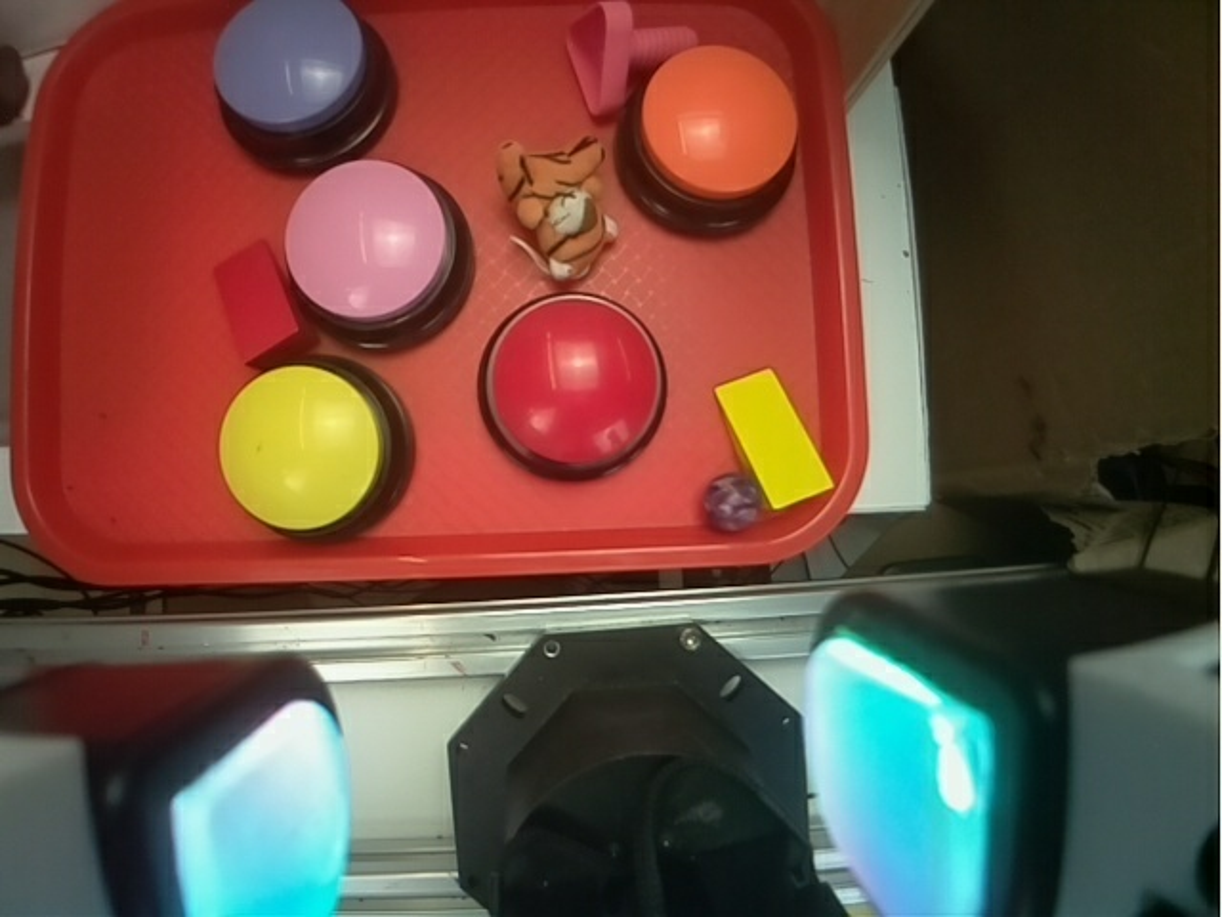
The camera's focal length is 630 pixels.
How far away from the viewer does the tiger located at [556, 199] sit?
27.5 cm.
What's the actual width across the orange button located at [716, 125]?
7.1 cm.
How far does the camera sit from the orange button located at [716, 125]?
27.3 cm.
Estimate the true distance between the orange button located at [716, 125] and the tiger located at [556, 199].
7.9 cm.
